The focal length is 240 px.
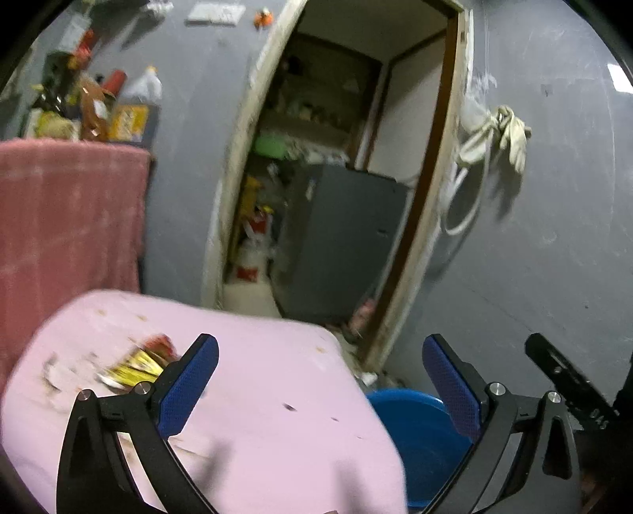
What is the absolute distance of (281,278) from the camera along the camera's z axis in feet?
4.594

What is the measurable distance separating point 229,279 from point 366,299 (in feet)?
3.041

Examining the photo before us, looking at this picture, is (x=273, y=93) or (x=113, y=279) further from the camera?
(x=273, y=93)

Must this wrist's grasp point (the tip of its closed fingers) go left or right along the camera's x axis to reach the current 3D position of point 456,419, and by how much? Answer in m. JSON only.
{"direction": "right", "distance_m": 0.051}

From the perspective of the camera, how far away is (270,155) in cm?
159.2

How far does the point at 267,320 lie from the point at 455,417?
14.18 inches

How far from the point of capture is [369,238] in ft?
3.987

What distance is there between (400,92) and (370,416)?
191.8 cm

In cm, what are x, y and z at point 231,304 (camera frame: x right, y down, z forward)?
(-50.1, 22.0, 133.6)

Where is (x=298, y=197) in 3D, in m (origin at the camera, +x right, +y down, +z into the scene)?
(-0.105, -0.378, 1.295)

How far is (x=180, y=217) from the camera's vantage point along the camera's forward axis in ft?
1.994

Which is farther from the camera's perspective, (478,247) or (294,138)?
(294,138)

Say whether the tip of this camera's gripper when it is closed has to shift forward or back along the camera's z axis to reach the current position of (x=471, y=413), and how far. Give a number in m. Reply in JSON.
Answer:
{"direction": "back", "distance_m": 0.074}

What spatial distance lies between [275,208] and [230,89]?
115.8cm

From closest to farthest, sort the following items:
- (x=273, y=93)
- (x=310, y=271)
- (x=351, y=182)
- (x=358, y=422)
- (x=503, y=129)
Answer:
(x=358, y=422), (x=503, y=129), (x=351, y=182), (x=310, y=271), (x=273, y=93)

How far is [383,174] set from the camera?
4.980ft

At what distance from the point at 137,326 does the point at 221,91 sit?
62.2 centimetres

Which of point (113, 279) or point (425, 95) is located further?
point (425, 95)

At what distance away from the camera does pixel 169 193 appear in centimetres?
57.0

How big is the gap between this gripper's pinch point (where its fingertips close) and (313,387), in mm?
180

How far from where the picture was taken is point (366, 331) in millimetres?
1110

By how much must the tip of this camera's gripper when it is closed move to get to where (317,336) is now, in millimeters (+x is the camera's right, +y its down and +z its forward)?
(0, 79, 253)

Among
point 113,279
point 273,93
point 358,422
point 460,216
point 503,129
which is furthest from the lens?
point 273,93

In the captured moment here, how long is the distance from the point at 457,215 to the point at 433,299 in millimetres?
354

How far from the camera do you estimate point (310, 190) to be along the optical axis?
1129 millimetres

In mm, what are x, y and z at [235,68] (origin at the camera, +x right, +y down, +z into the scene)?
(-235, -563, 487)

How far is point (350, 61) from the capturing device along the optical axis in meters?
1.558
